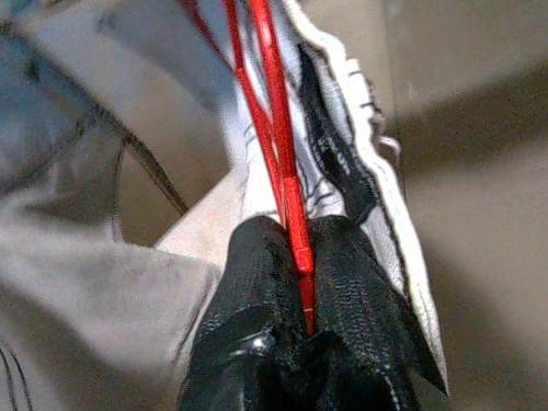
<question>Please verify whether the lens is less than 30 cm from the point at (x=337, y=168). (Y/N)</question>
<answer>Y.</answer>
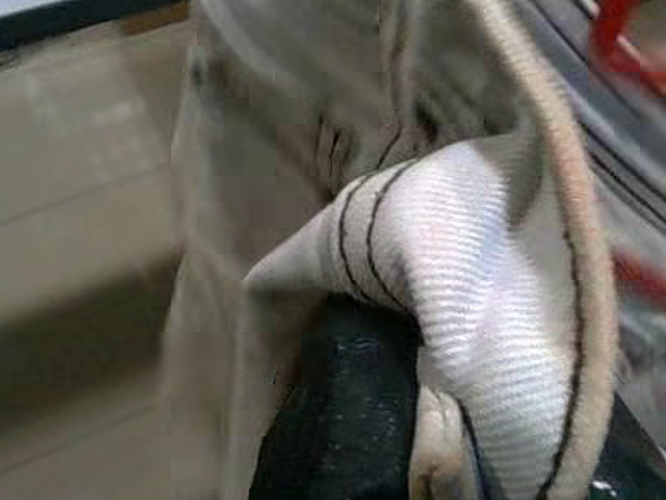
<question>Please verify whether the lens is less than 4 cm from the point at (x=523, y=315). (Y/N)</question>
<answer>N.</answer>
